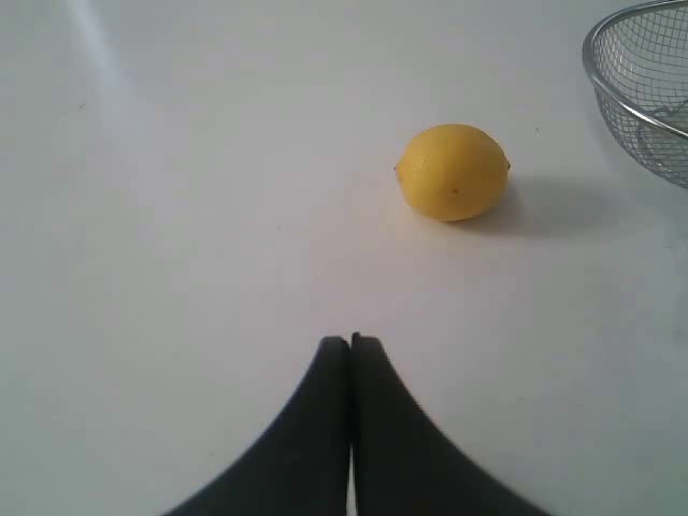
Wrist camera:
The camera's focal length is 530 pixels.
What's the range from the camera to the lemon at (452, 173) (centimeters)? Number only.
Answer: 28.1
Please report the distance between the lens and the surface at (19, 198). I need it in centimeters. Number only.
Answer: 35.3
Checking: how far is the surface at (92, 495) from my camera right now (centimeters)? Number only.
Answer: 21.1
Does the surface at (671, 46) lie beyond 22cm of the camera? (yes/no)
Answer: yes
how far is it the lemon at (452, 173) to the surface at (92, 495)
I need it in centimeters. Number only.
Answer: 21.8
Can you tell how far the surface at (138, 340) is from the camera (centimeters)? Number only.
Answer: 26.5
